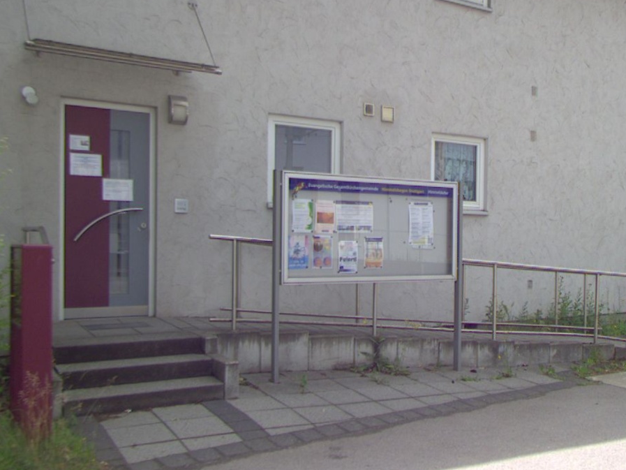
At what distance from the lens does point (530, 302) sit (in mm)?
9980

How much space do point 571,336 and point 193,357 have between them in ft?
16.7

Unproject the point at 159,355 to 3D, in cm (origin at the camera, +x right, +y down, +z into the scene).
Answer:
(-129, 99, 599)

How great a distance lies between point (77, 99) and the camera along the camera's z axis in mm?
7210

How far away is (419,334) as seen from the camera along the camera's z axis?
7.36 metres

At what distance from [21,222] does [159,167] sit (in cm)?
142

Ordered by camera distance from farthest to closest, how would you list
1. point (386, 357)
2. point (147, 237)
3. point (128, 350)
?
1. point (147, 237)
2. point (386, 357)
3. point (128, 350)

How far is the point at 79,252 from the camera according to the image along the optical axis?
724 cm

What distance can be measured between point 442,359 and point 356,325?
121cm

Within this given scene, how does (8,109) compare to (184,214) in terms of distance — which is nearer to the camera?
(8,109)

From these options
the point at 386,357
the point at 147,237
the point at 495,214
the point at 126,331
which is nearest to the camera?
the point at 126,331

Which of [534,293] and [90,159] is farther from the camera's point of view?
[534,293]

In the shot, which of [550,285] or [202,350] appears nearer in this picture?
[202,350]

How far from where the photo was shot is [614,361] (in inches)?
305

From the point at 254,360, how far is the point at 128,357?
3.94 feet

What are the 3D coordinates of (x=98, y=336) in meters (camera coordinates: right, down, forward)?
(-1.87, 0.85, 6.19)

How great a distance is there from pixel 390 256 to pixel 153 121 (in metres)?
2.91

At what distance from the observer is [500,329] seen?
8.86 meters

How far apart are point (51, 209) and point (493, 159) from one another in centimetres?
578

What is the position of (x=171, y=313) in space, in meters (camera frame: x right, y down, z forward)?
(-1.50, 0.81, 7.50)

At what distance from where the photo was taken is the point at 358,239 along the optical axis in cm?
672

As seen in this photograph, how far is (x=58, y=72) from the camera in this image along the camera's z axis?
7.02 m

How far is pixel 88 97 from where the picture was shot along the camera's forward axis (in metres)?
7.12
